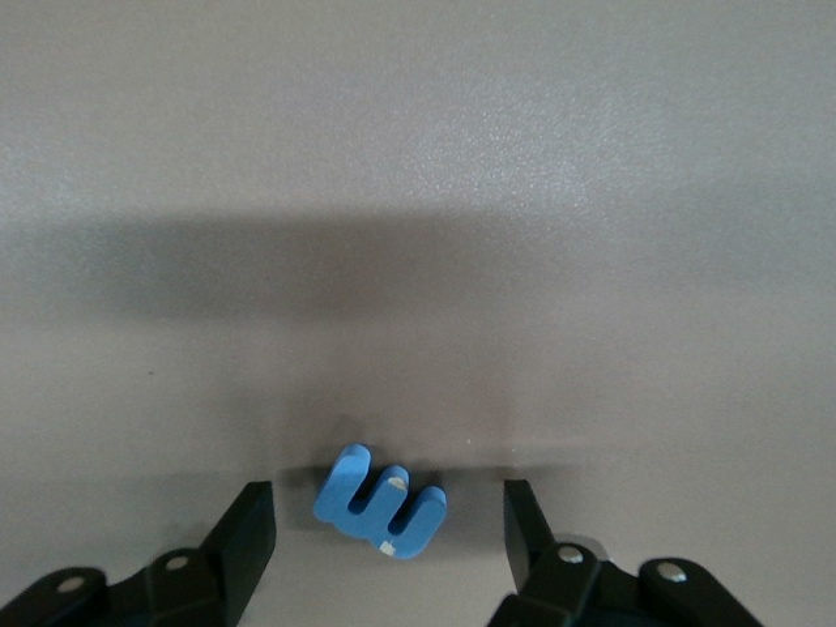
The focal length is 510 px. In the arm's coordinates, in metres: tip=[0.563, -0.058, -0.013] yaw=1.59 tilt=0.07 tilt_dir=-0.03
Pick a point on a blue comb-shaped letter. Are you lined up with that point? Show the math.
Blue comb-shaped letter: at (382, 502)
Going straight down, the gripper lands at: (387, 499)
Gap right in the image ≈ -0.001 m
Gap up in the image ≈ 0.007 m
Image right, in the arm's axes = (cos(yaw), sin(yaw)) = (cos(1.59), sin(1.59)) = (-0.019, 1.000)
Image up, in the arm's axes = (-sin(yaw), cos(yaw)) = (-1.000, -0.019)
Move = gap right · image right + gap up · image up = -0.001 · (-0.019, 1.000) + 0.007 · (-1.000, -0.019) = (-0.007, -0.001) m
New position = tip + move = (0.563, -0.058) + (-0.007, -0.001) = (0.556, -0.059) m
Distance to move = √((-0.007)² + (-0.001)²) = 0.007 m
Lined up (within 0.02 m)? 0.007 < 0.02, so yes
